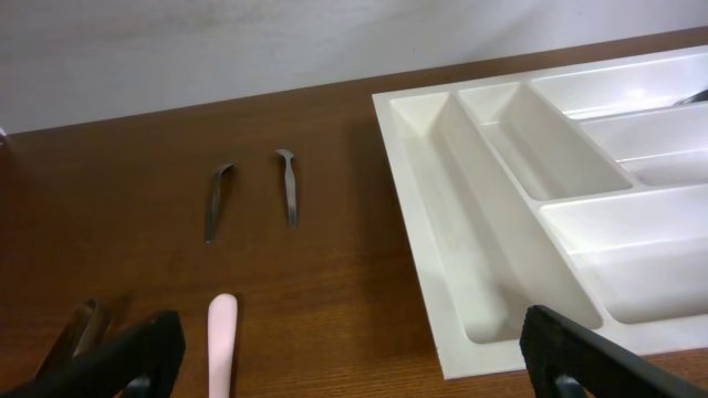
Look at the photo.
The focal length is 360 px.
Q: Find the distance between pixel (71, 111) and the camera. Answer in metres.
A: 0.573 m.
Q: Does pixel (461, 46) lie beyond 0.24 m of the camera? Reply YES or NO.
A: YES.
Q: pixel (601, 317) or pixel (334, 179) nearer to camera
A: Pixel (601, 317).
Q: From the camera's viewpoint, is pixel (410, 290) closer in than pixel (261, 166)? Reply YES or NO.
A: YES.
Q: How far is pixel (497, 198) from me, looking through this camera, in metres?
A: 0.303 m.
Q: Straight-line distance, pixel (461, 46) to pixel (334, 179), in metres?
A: 0.351 m.
